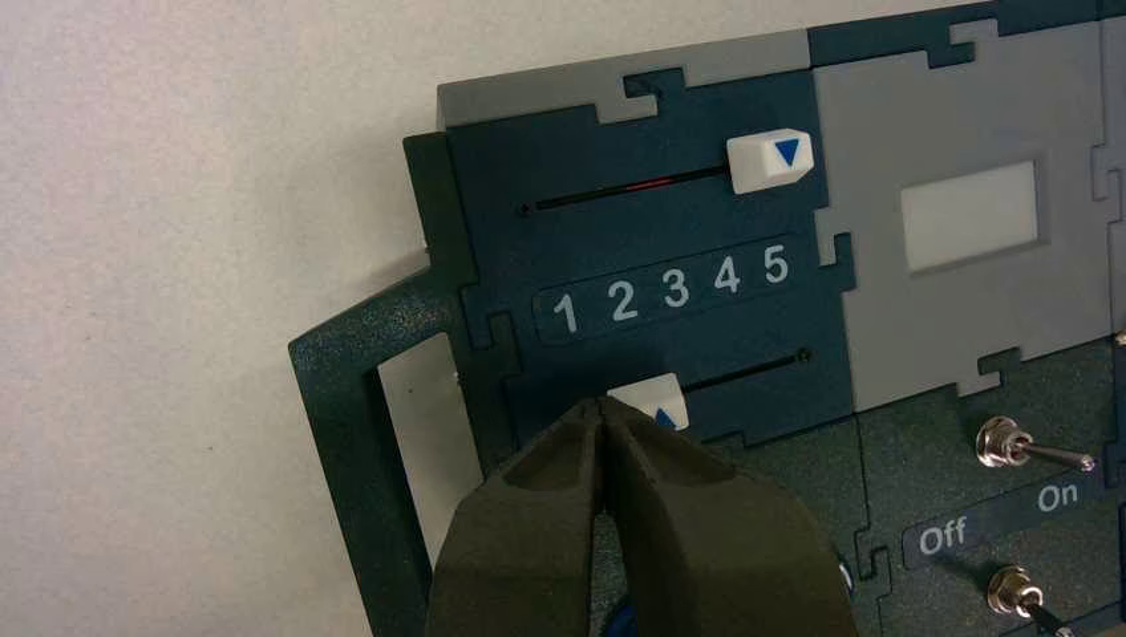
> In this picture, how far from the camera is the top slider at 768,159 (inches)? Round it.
5
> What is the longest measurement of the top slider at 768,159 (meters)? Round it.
0.02
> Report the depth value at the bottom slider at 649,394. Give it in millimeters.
147
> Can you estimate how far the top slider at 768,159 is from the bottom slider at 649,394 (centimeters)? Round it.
6
